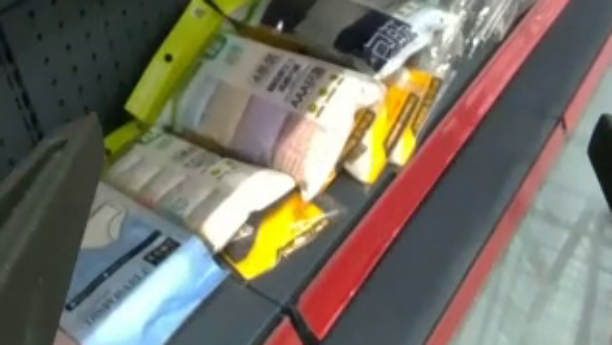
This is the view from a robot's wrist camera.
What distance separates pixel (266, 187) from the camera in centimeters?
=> 55.8
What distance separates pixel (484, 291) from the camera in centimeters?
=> 112.8
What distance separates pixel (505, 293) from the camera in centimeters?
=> 112.7
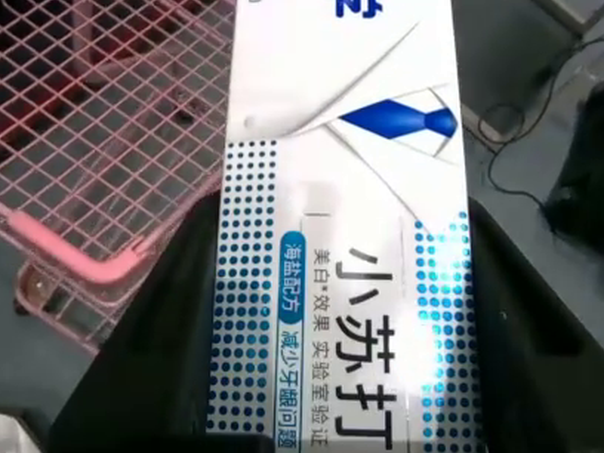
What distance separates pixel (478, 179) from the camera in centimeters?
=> 135.8
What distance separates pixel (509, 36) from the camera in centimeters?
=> 166.2
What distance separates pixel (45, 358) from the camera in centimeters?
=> 91.8
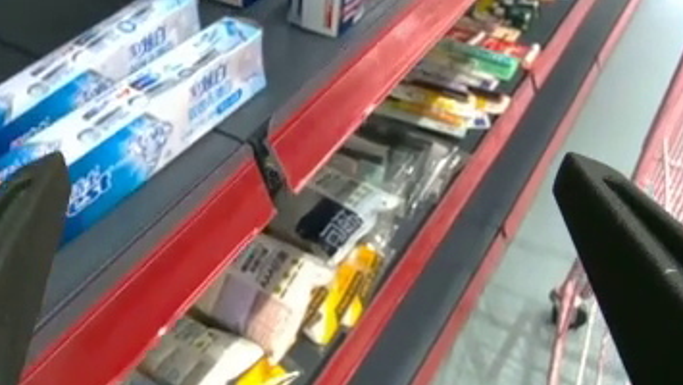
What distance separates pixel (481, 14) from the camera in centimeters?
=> 135.9
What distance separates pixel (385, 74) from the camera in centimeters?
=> 46.7
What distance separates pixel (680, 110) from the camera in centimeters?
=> 86.7
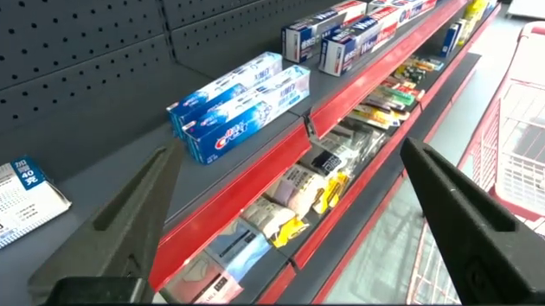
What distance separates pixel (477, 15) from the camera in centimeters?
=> 149.6
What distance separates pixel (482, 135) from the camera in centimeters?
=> 82.0
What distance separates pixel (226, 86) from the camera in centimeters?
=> 38.6
